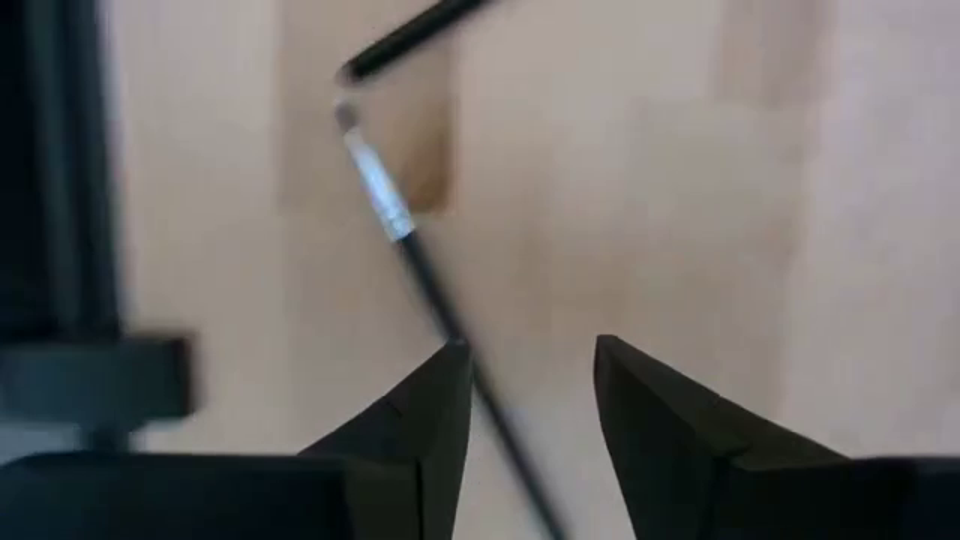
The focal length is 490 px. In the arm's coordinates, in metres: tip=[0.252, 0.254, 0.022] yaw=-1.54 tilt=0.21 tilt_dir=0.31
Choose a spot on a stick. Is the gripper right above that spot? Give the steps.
Stick: at (428, 293)
Going straight down, the gripper lands at: (525, 322)
Offset right in the picture ~ -0.028 m
Offset up in the picture ~ 0.009 m
Picture right, in the arm's axes = (cos(yaw), sin(yaw)) = (cos(-1.54), sin(-1.54)) = (0.031, -1.000)
Picture up, in the arm's axes = (-sin(yaw), cos(yaw)) = (1.000, 0.031)
Move = offset right * picture right + offset up * picture up = -0.028 * (0.031, -1.000) + 0.009 * (1.000, 0.031) = (0.008, 0.028) m
New position = tip + move = (0.252, 0.254) + (0.008, 0.028) = (0.260, 0.282) m
Length of the move = sqrt(0.008**2 + 0.028**2) = 0.029 m
Lined up (within 0.02 m)? 0.029 >= 0.02, so no
